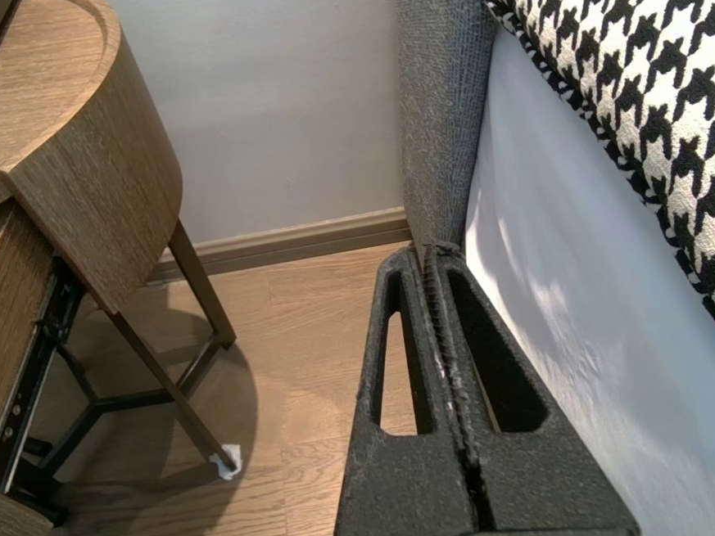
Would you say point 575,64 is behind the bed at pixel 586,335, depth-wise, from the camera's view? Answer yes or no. no
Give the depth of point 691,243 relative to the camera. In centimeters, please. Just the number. 17.6
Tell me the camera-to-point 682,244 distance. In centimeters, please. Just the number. 18.1
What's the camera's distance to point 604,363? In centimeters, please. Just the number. 30.6
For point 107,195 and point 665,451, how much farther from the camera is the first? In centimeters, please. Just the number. 11.3
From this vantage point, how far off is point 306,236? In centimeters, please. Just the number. 107.2
